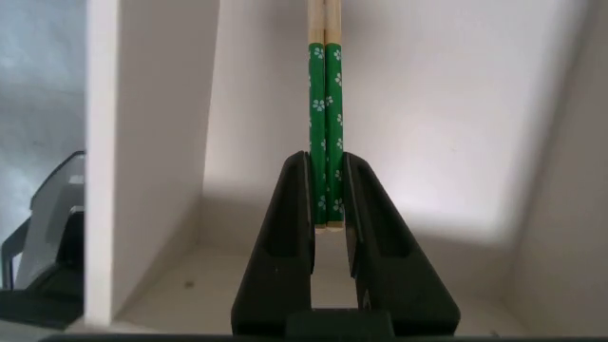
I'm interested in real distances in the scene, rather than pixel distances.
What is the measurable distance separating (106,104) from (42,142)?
0.764 meters

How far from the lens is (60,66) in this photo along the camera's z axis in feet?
2.298

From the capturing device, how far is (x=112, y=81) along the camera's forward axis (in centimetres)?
19.0

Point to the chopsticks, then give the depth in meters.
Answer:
(324, 115), 0.155 meters

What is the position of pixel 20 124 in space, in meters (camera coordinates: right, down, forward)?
(-0.685, -0.110, 0.746)

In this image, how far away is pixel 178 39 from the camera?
253 millimetres

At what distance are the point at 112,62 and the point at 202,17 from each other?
12.0cm

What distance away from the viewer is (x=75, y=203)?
20.36 inches

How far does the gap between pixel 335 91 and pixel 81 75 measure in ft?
2.516

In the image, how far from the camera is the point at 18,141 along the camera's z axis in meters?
0.757

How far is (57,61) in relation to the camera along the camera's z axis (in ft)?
2.293

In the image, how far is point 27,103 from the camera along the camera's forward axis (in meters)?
0.731

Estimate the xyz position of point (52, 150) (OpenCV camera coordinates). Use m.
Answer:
(-0.611, -0.048, 0.750)

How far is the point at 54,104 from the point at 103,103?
28.14 inches

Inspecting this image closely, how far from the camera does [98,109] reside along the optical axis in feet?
0.614
